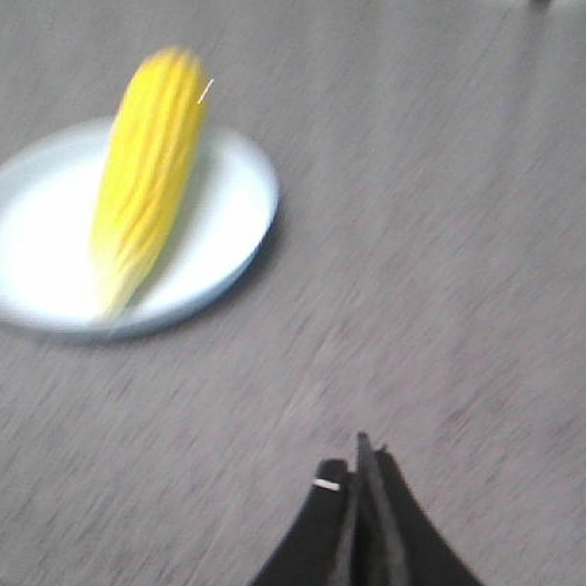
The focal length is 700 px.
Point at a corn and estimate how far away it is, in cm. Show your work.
Pixel: (160, 118)
Endpoints: (104, 170), (184, 191)
Span in the image = √((184 − 104)² + (191 − 170)²) = 83 px
True span ≈ 4.7 cm
Depth = focal length × true span / span in the image = 700 × 4.7 / 83 = 39.6 cm
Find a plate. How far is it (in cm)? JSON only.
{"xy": [20, 242], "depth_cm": 43.2}
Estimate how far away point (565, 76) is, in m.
0.593
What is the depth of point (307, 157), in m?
0.508
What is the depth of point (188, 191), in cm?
47.8
